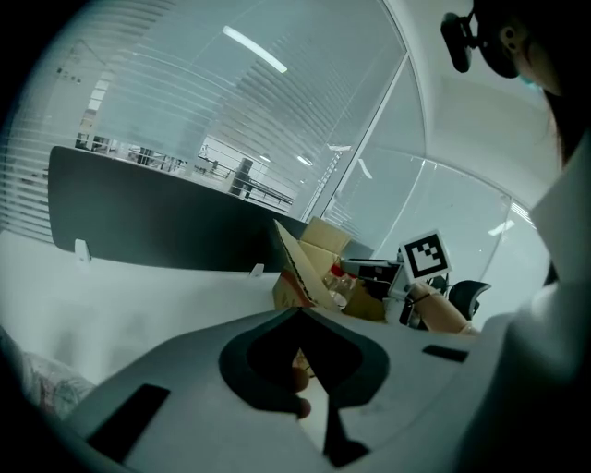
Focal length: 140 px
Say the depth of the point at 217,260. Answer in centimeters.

38.8 centimeters

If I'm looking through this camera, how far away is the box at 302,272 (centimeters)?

17.8 centimeters

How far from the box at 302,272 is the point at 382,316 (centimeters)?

28.5 centimeters

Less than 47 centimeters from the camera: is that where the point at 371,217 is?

no

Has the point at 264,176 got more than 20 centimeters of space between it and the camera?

yes

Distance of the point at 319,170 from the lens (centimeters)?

51.7 centimeters

